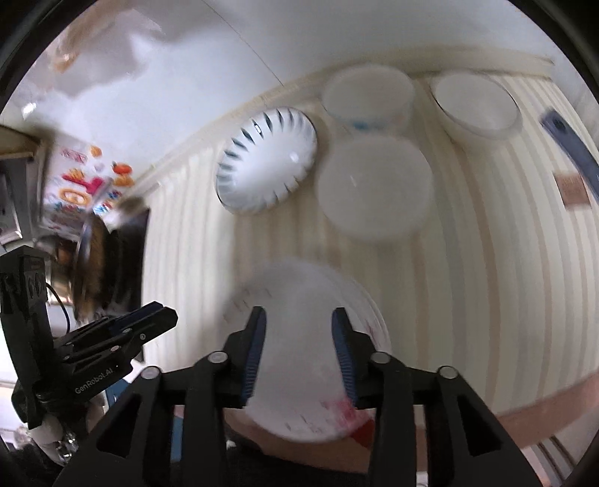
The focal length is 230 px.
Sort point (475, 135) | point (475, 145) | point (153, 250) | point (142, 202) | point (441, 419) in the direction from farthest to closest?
1. point (142, 202)
2. point (153, 250)
3. point (475, 145)
4. point (475, 135)
5. point (441, 419)

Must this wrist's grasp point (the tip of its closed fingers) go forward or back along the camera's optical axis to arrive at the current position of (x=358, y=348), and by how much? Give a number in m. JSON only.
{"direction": "back", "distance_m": 0.045}

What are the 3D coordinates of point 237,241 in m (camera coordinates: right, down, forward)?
(-0.093, -0.022, 0.340)

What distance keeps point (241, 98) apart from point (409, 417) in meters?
0.43

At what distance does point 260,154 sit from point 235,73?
14.5cm

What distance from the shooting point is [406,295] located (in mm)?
223

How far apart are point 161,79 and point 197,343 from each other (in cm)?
44.0

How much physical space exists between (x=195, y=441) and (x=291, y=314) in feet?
0.72

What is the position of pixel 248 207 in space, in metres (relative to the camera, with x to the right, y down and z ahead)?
(-0.077, -0.072, 0.340)

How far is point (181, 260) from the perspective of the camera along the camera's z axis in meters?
0.40

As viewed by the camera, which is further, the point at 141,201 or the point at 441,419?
the point at 141,201

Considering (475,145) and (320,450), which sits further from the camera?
(320,450)

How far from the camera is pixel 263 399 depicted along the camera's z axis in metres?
0.24

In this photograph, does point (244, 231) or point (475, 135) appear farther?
point (244, 231)

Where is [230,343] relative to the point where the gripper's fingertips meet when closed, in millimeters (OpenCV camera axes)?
(-29, -1, -41)

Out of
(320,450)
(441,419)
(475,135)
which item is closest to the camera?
(441,419)

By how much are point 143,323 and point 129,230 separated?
0.58m

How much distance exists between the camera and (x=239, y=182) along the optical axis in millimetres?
360

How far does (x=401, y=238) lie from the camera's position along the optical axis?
23.5 cm

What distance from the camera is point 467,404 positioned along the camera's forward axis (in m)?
0.05

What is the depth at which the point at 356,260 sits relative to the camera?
10.01 inches

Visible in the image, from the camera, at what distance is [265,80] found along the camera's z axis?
28.4cm

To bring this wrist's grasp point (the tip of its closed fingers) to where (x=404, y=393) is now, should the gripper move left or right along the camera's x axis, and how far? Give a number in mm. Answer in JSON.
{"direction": "right", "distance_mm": 31}

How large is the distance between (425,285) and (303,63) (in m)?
0.34

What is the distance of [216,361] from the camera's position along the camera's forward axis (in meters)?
0.07

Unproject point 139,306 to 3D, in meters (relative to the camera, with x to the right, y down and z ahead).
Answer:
(-0.392, 0.125, 0.461)

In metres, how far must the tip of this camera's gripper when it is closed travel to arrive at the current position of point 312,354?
0.13
